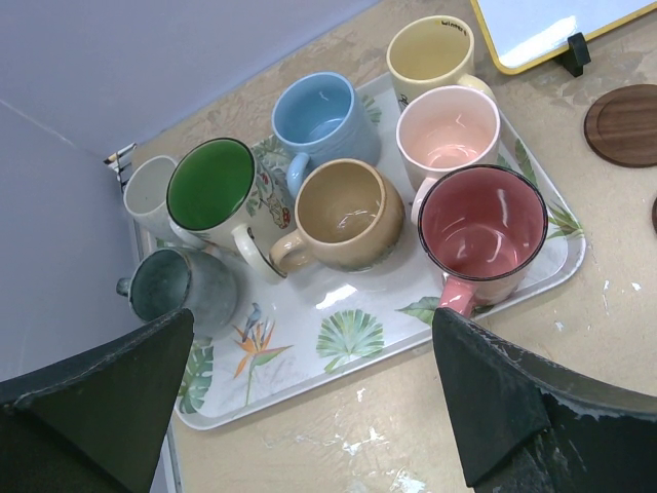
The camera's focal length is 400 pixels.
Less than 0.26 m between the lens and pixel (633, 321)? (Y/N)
N
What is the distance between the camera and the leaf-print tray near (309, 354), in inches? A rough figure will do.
16 in
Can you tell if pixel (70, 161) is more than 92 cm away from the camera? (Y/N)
N
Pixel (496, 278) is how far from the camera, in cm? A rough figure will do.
26 cm
